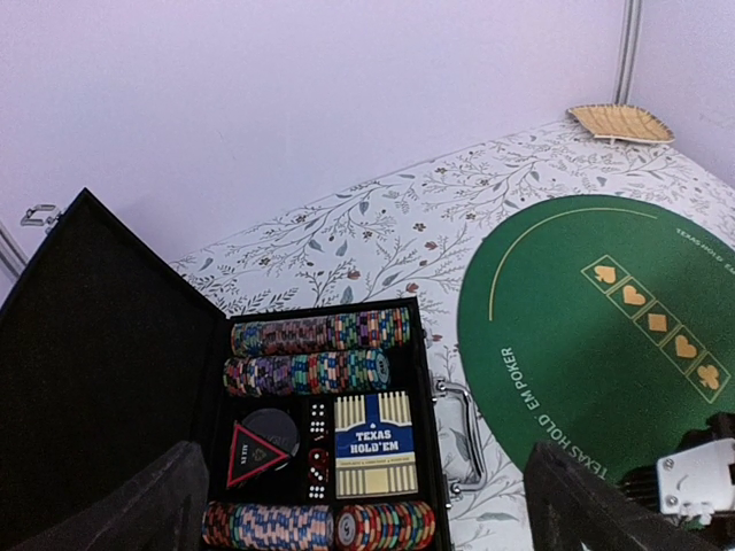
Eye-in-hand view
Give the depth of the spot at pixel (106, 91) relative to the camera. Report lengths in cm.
36.0
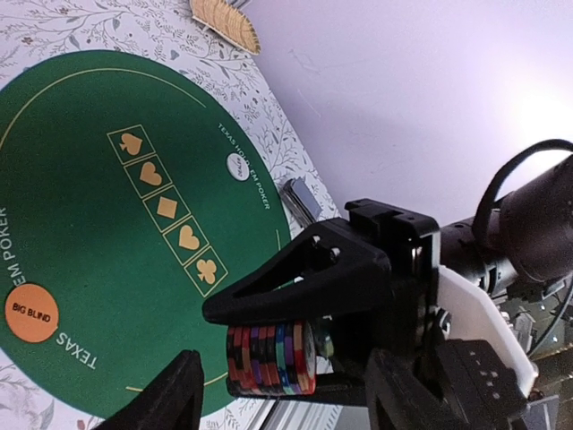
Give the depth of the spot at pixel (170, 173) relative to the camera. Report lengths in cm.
36.8
